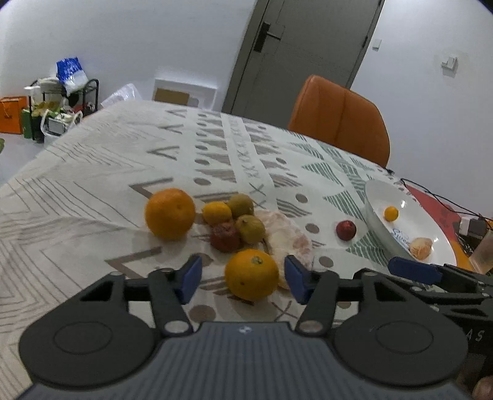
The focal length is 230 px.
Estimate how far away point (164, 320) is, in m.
0.062
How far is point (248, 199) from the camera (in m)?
0.219
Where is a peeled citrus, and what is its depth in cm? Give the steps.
Pixel: (287, 237)
Opposite edges: (268, 250), (307, 236)
Size in the image = sqrt((307 - 268)^2 + (250 - 236)^2) = 41 px
Actual size ≈ 3.9 cm
Distance from the camera = focal length * actual size / size in the image = 230 * 3.9 / 41 = 21.9 cm
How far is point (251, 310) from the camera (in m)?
0.157
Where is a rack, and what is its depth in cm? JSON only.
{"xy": [96, 91], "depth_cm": 130.6}
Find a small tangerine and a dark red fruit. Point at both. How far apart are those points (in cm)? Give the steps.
Small tangerine: at (216, 212), depth ≈ 20.3 cm
Dark red fruit: at (225, 237), depth ≈ 18.5 cm
Offset in the image plane ≈ 2.2 cm
Depth offset = 20.3 - 18.5 = 1.8 cm
Total distance = sqrt(offset in the image plane^2 + depth offset^2) = sqrt(2.2^2 + 1.8^2) = 2.8 cm
